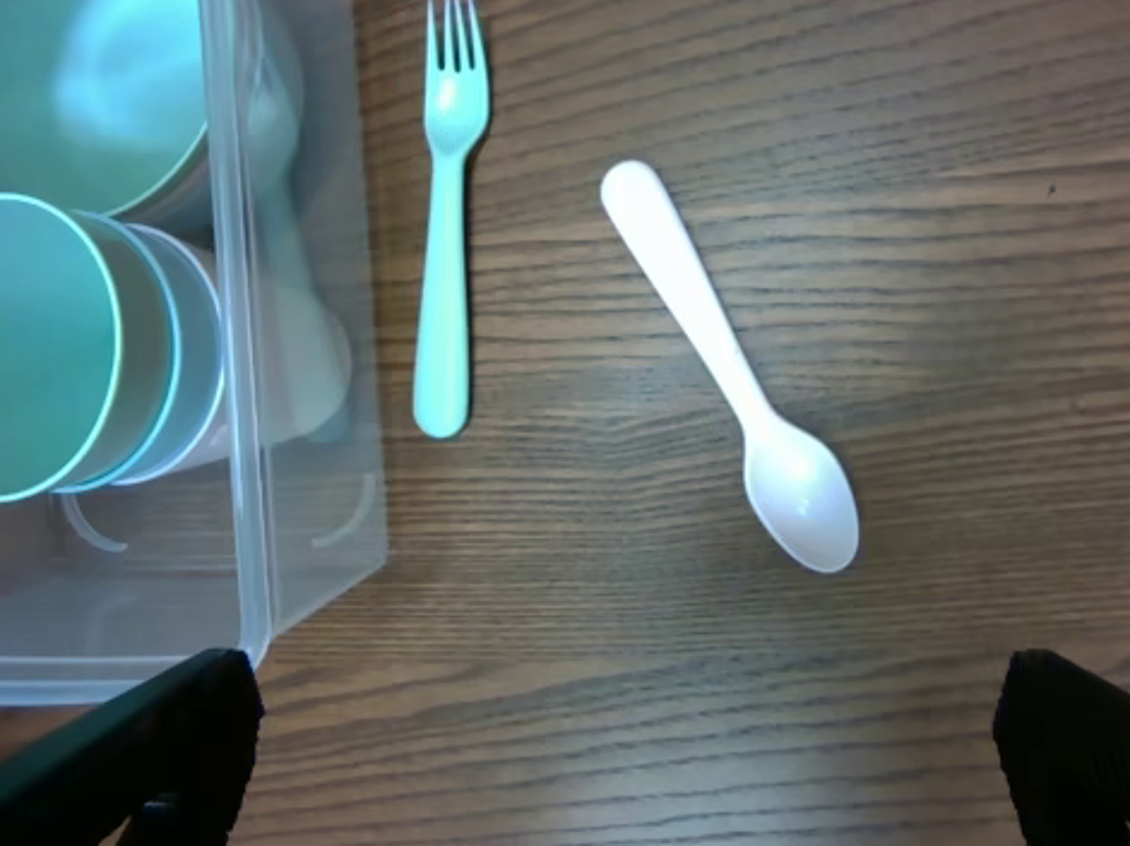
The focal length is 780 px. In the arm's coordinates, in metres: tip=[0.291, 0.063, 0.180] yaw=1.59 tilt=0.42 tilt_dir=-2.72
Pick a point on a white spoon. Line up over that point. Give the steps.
White spoon: at (797, 481)
Where the gripper would land: (709, 483)
Gap right in the picture: about 0.030 m
Gap up in the picture: about 0.002 m
Picture right, in the arm's axes = (cos(yaw), sin(yaw)) = (cos(1.59), sin(1.59)) = (-0.019, 1.000)
Picture up, in the arm's axes = (-sin(yaw), cos(yaw)) = (-1.000, -0.019)
Move = gap right * picture right + gap up * picture up = 0.030 * (-0.019, 1.000) + 0.002 * (-1.000, -0.019) = (-0.003, 0.030) m
Target = tip + move = (0.291, 0.063) + (-0.003, 0.030) = (0.288, 0.093) m
Length of the move = sqrt((-0.003)^2 + 0.030^2) = 0.030 m
Already lined up (within 0.02 m)? 0.030 >= 0.02, so no
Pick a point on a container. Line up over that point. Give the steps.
Container: at (256, 522)
Where the gripper would land: (709, 483)
Gap right in the picture: about -0.117 m
Gap up in the picture: about -0.002 m
Picture right, in the arm's axes = (cos(yaw), sin(yaw)) = (cos(1.59), sin(1.59)) = (-0.019, 1.000)
Picture up, in the arm's axes = (-sin(yaw), cos(yaw)) = (-1.000, -0.019)
Move = gap right * picture right + gap up * picture up = -0.117 * (-0.019, 1.000) + (-0.002) * (-1.000, -0.019) = (0.004, -0.117) m
Target = tip + move = (0.291, 0.063) + (0.004, -0.117) = (0.295, -0.054) m
Length of the move = sqrt(0.004^2 + (-0.117)^2) = 0.117 m
Already lined up (within 0.02 m)? 0.117 >= 0.02, so no
